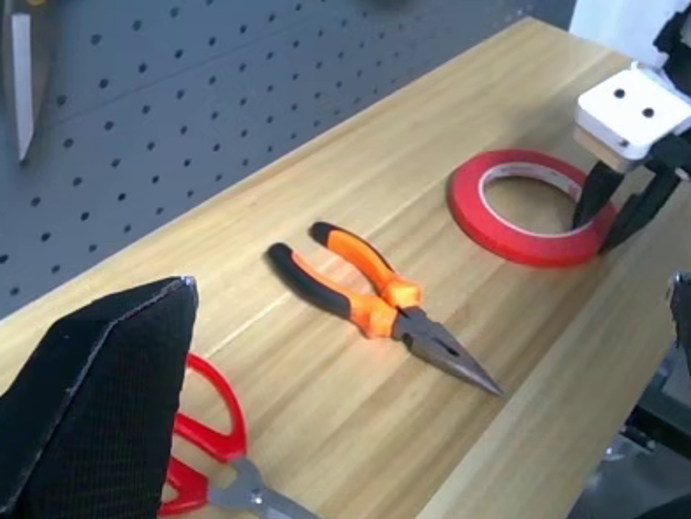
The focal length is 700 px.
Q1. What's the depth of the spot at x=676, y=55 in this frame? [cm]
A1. It's about 39.1 cm away.

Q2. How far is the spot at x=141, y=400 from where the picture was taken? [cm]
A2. Maybe 8.1 cm.

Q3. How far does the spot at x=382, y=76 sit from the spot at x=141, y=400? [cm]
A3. About 50.1 cm, straight-line.

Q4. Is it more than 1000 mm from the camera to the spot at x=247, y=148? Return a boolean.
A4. false

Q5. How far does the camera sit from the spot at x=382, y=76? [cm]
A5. 55.1 cm, roughly.

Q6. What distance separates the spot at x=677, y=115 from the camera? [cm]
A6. I'd say 35.7 cm.

